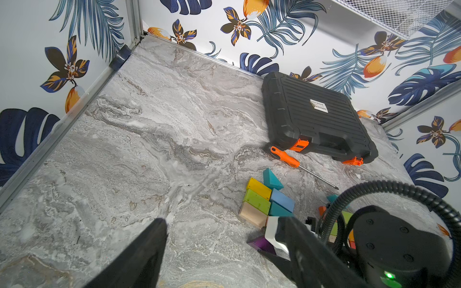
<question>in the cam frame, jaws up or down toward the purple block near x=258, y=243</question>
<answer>down</answer>
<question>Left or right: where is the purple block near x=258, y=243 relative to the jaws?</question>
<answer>right</answer>
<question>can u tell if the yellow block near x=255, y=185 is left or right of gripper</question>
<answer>right</answer>
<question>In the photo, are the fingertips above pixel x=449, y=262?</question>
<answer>yes</answer>
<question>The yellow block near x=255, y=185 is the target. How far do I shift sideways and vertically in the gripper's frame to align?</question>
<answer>2.7 inches to the right, 7.5 inches down</answer>
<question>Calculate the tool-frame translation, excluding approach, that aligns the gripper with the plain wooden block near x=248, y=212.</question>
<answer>1.9 inches to the right, 8.3 inches down</answer>
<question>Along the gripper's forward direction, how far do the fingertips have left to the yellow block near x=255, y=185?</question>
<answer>around 9.4 inches</answer>
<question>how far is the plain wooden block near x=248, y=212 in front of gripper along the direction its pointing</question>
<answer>around 7.1 inches</answer>
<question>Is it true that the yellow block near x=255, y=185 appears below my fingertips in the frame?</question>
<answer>no</answer>
